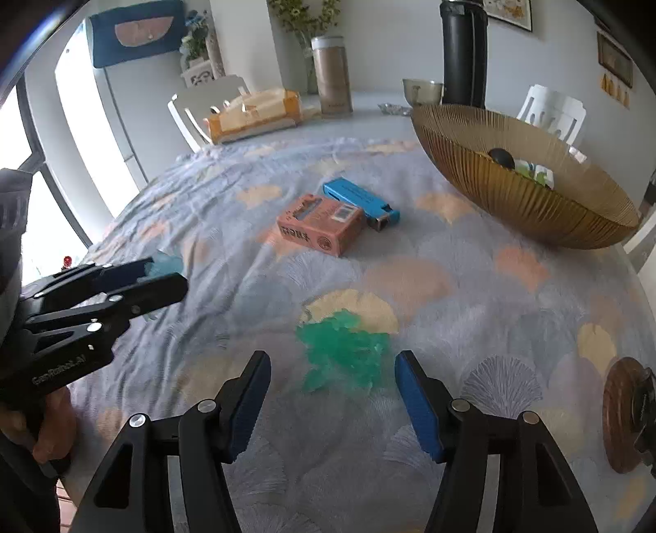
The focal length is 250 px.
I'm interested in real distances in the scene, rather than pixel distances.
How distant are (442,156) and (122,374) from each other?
290mm

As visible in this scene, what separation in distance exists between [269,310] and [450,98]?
619 millimetres

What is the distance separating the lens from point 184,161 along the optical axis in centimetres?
39.9

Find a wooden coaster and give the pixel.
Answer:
(623, 414)

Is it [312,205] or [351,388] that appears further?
[312,205]

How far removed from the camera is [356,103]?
550mm

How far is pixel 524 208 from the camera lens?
12.4 centimetres

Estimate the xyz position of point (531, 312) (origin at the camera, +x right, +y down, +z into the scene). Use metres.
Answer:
(0.135, 0.015, 0.130)

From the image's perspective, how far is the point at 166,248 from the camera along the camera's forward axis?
216mm

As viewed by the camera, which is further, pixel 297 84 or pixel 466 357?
pixel 297 84

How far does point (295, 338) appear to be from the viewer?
143mm

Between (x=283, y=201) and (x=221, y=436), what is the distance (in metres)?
0.22

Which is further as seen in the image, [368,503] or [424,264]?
[424,264]

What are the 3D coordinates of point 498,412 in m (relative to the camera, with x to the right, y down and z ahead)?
(0.087, 0.063, 0.099)

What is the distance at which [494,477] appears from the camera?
0.254 ft

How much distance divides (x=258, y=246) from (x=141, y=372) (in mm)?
135

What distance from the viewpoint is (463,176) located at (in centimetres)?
15.4

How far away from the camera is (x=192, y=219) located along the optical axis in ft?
0.79
